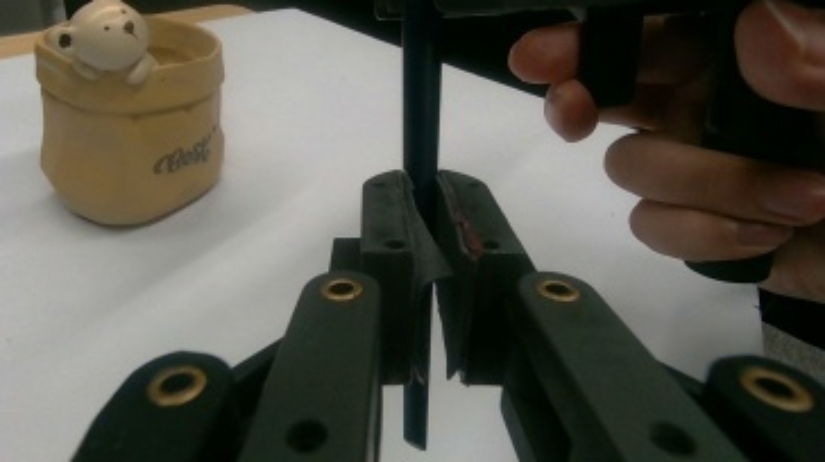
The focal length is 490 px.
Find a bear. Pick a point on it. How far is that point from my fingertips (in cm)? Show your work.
Where the fingertips would meet: at (414, 223), depth ≈ 11.4 cm
Bear: at (103, 37), depth ≈ 17.7 cm
Ahead = object depth - fingertip depth = 17.7 - 11.4 = 6.3 cm
Right of the fingertips ≈ -10.7 cm
Down from the fingertips ≈ -6.3 cm
Distance = √(ahead² + right² + down²) = √(6.3² + (-10.7)² + (-6.3)²) = 13.9 cm
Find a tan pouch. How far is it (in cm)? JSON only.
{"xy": [132, 141], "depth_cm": 20.8}
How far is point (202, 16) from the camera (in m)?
0.56
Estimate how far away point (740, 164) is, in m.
0.14
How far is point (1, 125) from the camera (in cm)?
28.8
